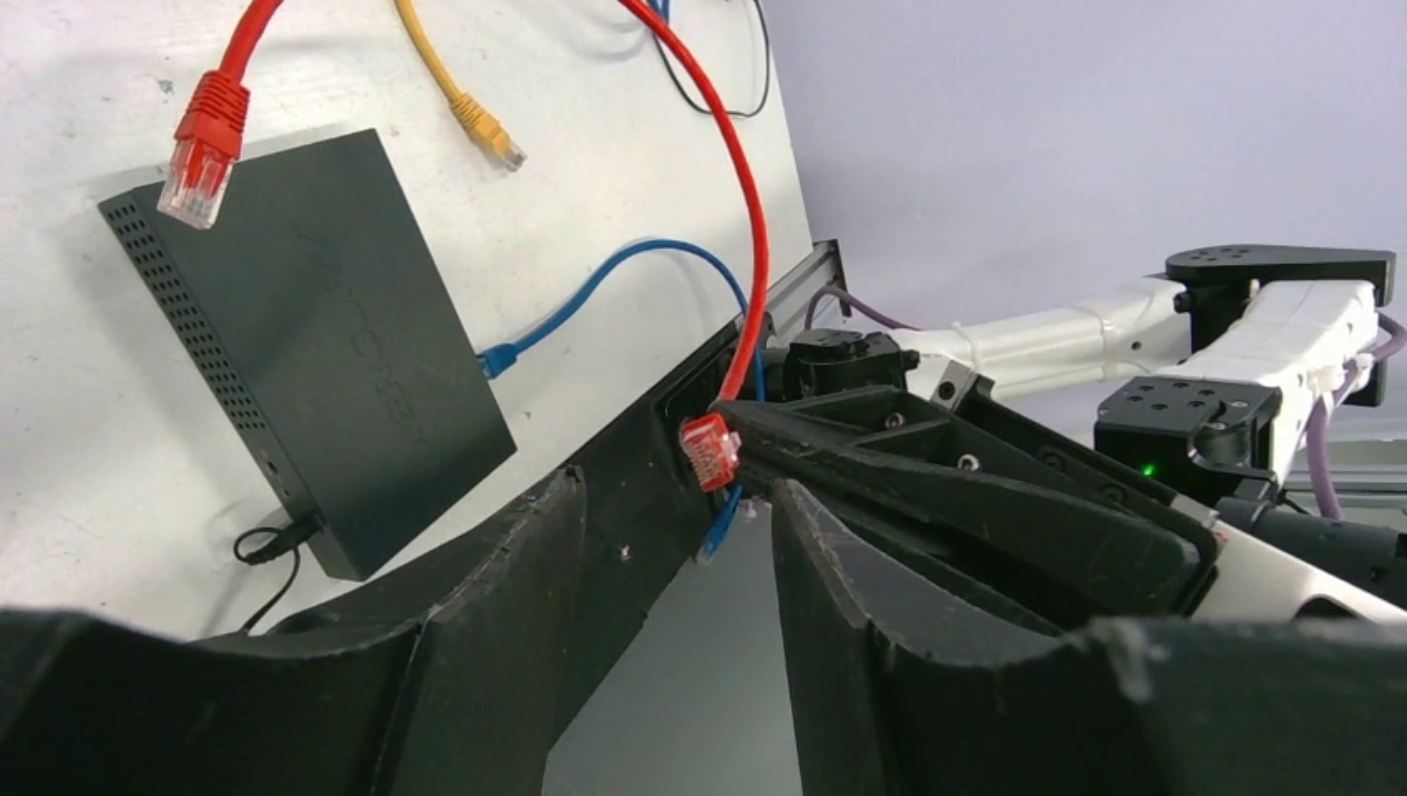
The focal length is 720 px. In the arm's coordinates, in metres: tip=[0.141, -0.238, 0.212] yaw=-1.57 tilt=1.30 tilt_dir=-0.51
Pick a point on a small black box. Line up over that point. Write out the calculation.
Small black box: at (301, 294)
Where the gripper would land: (180, 482)
Error right in the image ≈ 0.023 m
Error up in the image ≈ 0.070 m
Image right, in the arm's axes = (cos(yaw), sin(yaw)) = (cos(-1.57), sin(-1.57)) = (0.001, -1.000)
Image up, in the arm's axes = (-sin(yaw), cos(yaw)) = (1.000, 0.001)
Move = error right × image right + error up × image up = 0.023 × (0.001, -1.000) + 0.070 × (1.000, 0.001) = (0.070, -0.023) m
Target = tip + move = (0.141, -0.238) + (0.070, -0.023) = (0.211, -0.261) m
Distance to move = √(0.070² + (-0.023)²) = 0.074 m
Lined up already (within 0.02 m)? 0.074 ≥ 0.02, so no
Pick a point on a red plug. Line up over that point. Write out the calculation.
Red plug: at (710, 443)
Where the gripper would land: (180, 482)
Error right in the image ≈ 0.032 m
Error up in the image ≈ 0.011 m
Image right, in the arm's axes = (cos(yaw), sin(yaw)) = (cos(-1.57), sin(-1.57)) = (0.001, -1.000)
Image up, in the arm's axes = (-sin(yaw), cos(yaw)) = (1.000, 0.001)
Move = error right × image right + error up × image up = 0.032 × (0.001, -1.000) + 0.011 × (1.000, 0.001) = (0.011, -0.032) m
Target = tip + move = (0.141, -0.238) + (0.011, -0.032) = (0.152, -0.270) m
Distance to move = √(0.011² + (-0.032)²) = 0.034 m
Lined up already (within 0.02 m)? 0.034 ≥ 0.02, so no
